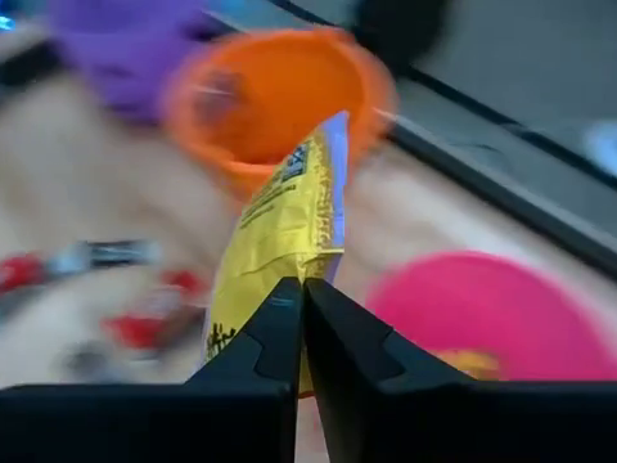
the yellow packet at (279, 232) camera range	4.4 inches.
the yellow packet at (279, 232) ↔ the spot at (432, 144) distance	14.9 inches.
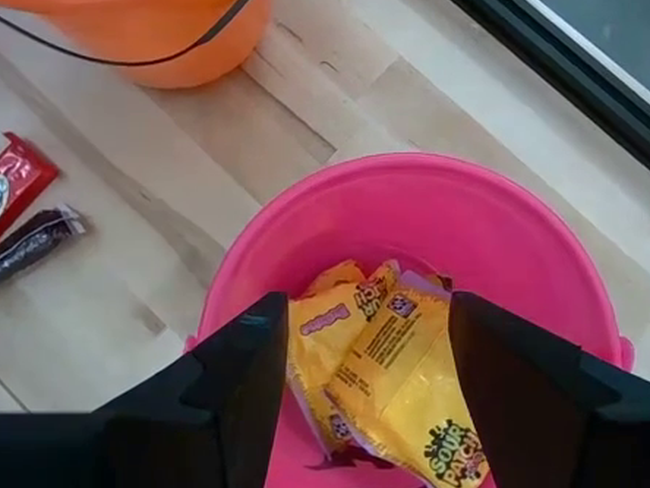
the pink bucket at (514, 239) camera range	7.4 inches.
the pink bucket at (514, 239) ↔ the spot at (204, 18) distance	6.2 inches.
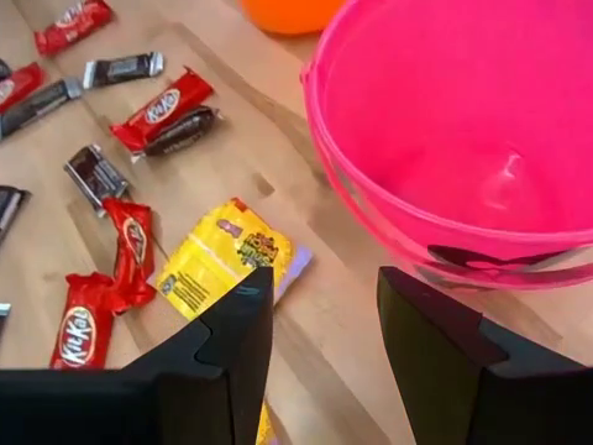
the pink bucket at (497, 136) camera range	9.7 inches.
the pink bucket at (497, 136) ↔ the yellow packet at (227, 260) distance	7.2 inches.
